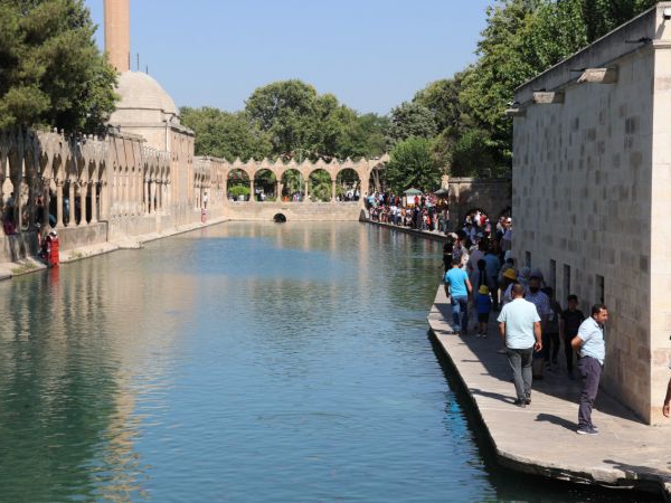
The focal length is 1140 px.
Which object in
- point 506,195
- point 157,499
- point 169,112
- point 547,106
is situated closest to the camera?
point 157,499

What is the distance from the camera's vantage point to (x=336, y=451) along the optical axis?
1246cm

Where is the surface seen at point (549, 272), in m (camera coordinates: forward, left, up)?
(18.99, -3.55, -0.34)

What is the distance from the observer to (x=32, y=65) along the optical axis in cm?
3475

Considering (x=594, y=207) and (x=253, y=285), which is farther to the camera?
(x=253, y=285)

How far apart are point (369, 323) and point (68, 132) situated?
30.0 meters

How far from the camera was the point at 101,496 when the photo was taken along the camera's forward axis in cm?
1070

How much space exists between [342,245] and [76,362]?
35.4 m

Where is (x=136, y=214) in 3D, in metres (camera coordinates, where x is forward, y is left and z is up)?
(58.49, 10.18, 1.92)

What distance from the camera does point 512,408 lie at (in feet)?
43.6

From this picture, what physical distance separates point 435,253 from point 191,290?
56.8ft

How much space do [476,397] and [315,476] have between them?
323 cm

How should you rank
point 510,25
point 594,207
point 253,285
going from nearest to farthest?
1. point 594,207
2. point 253,285
3. point 510,25

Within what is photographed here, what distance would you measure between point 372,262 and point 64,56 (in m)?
12.9

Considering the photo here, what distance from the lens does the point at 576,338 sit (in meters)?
12.2

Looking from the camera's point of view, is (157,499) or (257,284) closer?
(157,499)

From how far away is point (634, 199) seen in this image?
13.0 m

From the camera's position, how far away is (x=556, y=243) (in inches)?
714

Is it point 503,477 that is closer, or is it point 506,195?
point 503,477

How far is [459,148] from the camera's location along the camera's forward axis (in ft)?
244

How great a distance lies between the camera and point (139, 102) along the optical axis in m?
75.9

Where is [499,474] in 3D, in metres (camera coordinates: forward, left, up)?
(11.57, -1.66, -2.25)

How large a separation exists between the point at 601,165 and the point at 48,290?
18.0m
